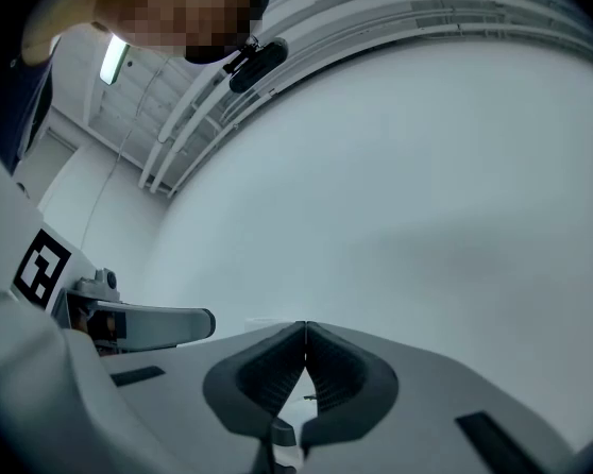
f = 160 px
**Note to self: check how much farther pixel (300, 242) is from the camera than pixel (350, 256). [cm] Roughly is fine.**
Pixel (300, 242) is 7 centimeters farther back.

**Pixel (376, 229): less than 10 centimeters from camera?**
Nope.

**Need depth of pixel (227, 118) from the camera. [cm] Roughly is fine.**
The camera is 115 centimeters from pixel (227, 118).

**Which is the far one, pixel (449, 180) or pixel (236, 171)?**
pixel (236, 171)

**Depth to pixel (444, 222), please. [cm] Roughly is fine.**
The camera is 16 centimeters from pixel (444, 222).

